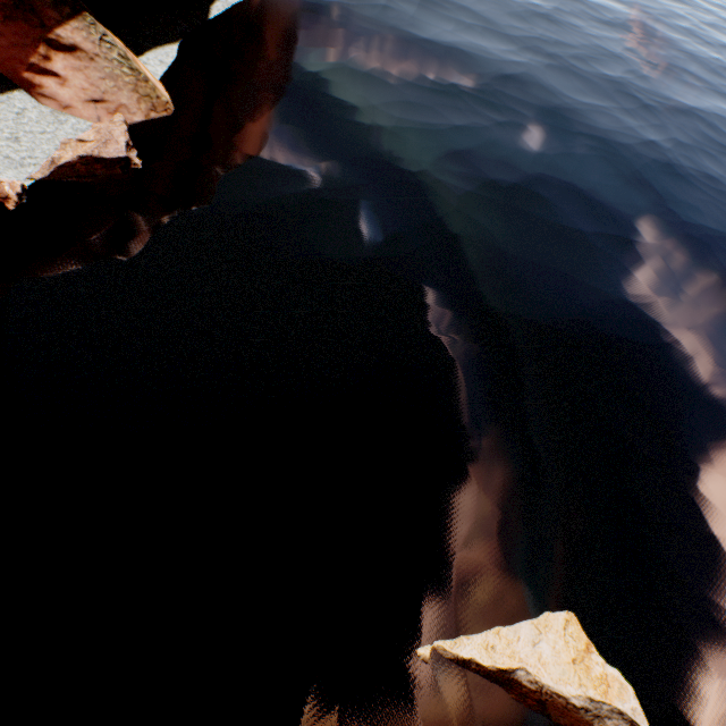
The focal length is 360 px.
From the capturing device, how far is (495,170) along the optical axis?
15.0m

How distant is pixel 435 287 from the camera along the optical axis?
10.8 metres

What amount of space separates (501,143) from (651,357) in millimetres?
11359

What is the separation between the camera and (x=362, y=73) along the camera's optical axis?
16.9 m

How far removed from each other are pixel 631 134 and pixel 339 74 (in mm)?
16534

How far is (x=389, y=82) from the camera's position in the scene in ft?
56.0

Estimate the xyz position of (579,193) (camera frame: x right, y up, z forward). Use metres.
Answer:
(9.33, 7.32, 15.67)

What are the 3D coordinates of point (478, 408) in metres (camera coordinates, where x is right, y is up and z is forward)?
(2.85, -1.14, 8.99)

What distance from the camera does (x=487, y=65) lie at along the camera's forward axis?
20797 millimetres

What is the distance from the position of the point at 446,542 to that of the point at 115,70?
1646cm

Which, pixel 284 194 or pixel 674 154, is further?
pixel 674 154

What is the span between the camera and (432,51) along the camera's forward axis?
2005 centimetres

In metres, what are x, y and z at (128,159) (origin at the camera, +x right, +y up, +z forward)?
(-6.77, 5.88, 10.48)

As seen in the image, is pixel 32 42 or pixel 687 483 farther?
pixel 32 42

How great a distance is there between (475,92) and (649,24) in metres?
34.9

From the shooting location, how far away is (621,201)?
53.0 ft

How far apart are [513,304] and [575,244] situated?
498 cm

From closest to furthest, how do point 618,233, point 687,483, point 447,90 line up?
point 687,483, point 618,233, point 447,90

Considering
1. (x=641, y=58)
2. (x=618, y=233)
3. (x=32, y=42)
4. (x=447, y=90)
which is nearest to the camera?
(x=32, y=42)

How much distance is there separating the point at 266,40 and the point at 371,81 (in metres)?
5.06

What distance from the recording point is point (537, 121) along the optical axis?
18.5 metres

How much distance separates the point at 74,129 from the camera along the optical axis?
35.0 ft

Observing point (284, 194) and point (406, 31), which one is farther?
point (406, 31)
